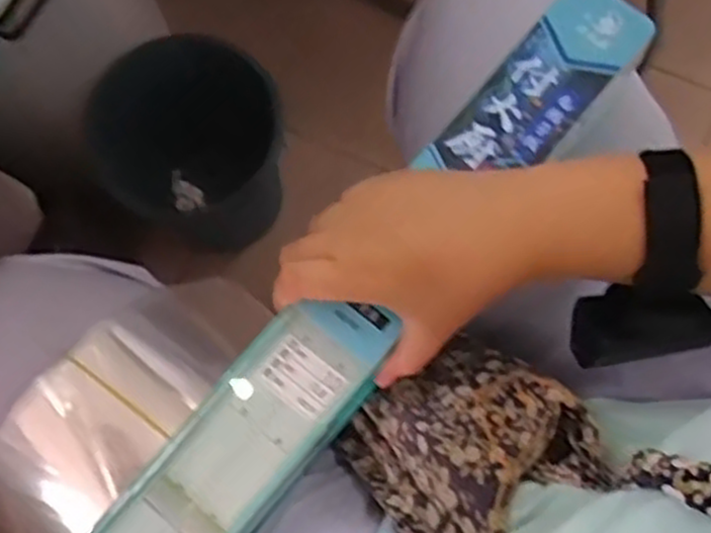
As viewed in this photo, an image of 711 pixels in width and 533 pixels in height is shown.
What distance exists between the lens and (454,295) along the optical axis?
1.228 ft

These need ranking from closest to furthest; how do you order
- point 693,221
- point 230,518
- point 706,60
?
point 693,221 < point 230,518 < point 706,60

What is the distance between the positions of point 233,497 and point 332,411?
0.066 meters

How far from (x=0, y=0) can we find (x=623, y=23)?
0.345 meters

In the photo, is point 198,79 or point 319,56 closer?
point 198,79

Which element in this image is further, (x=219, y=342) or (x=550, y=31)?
(x=219, y=342)

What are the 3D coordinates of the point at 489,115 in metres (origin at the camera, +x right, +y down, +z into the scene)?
(0.072, -0.081, 0.434)

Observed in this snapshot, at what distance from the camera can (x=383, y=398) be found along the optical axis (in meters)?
0.438

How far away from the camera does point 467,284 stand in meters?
0.371

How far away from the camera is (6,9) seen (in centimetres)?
45.9

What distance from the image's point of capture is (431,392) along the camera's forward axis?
43.1cm

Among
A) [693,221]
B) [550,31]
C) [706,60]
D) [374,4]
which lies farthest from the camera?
[374,4]

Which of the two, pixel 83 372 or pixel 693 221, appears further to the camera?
pixel 83 372

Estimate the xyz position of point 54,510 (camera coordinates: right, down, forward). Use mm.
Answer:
(-173, 140, 455)

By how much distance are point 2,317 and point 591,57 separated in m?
0.378

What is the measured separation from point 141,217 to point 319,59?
0.411 meters

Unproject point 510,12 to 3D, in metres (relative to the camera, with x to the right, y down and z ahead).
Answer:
(0.105, -0.172, 0.549)

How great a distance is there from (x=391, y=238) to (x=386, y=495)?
0.451ft

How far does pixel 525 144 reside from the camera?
428 mm

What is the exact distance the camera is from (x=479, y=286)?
0.370 meters

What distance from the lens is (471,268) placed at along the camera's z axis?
36.9cm

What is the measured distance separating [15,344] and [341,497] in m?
0.220

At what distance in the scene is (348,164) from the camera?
3.697 ft
